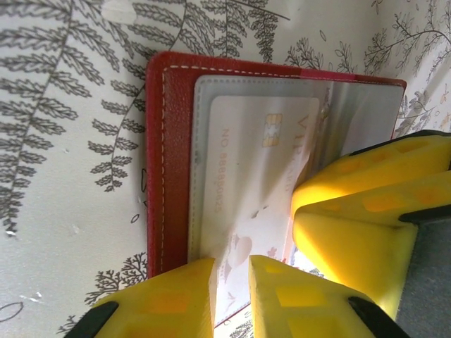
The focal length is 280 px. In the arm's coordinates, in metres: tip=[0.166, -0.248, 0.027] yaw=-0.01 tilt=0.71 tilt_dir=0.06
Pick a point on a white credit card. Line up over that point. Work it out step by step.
White credit card: at (261, 135)
Where the gripper would land: (217, 257)
Offset right in the picture ≈ 0.020 m
Offset up in the picture ≈ 0.042 m
Picture right, in the arm's axes = (cos(yaw), sin(yaw)) = (cos(-0.01), sin(-0.01)) = (1.000, -0.010)
Picture up, in the arm's axes = (-sin(yaw), cos(yaw)) = (0.010, 1.000)
Move = offset right × picture right + offset up × picture up = 0.020 × (1.000, -0.010) + 0.042 × (0.010, 1.000) = (0.020, 0.042) m
Target = tip + move = (0.166, -0.248) + (0.020, 0.042) = (0.186, -0.206) m
Distance to move = √(0.020² + 0.042²) = 0.047 m
Lined up before the move (within 0.02 m)? 0.047 ≥ 0.02, so no
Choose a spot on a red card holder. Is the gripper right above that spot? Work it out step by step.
Red card holder: at (173, 75)
Where the gripper would land: (217, 257)
Offset right in the picture ≈ -0.013 m
Offset up in the picture ≈ 0.064 m
Picture right, in the arm's axes = (cos(yaw), sin(yaw)) = (cos(-0.01), sin(-0.01)) = (1.000, -0.010)
Picture up, in the arm's axes = (-sin(yaw), cos(yaw)) = (0.010, 1.000)
Move = offset right × picture right + offset up × picture up = -0.013 × (1.000, -0.010) + 0.064 × (0.010, 1.000) = (-0.012, 0.064) m
Target = tip + move = (0.166, -0.248) + (-0.012, 0.064) = (0.154, -0.184) m
Distance to move = √((-0.012)² + 0.064²) = 0.065 m
Lined up (within 0.02 m)? 0.065 ≥ 0.02, so no
